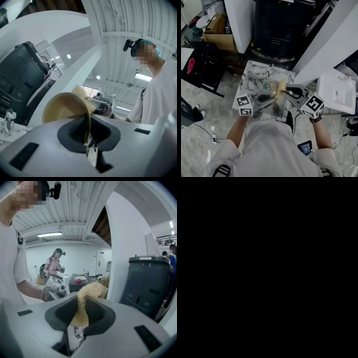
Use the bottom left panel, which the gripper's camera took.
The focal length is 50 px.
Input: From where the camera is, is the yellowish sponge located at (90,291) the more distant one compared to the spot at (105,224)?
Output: No
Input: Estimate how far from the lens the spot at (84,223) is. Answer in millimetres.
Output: 1633
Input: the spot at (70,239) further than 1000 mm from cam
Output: Yes
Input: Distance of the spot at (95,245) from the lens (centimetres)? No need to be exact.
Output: 345
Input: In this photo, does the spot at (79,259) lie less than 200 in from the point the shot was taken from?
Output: Yes
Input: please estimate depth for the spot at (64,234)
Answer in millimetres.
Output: 2351
